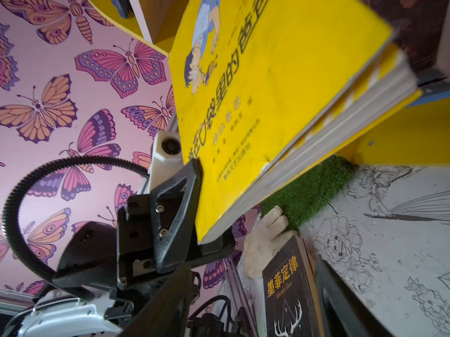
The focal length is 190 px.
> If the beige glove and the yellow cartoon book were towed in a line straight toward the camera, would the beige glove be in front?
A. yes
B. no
B. no
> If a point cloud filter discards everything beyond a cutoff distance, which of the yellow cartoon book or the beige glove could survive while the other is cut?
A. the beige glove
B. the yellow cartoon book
B. the yellow cartoon book
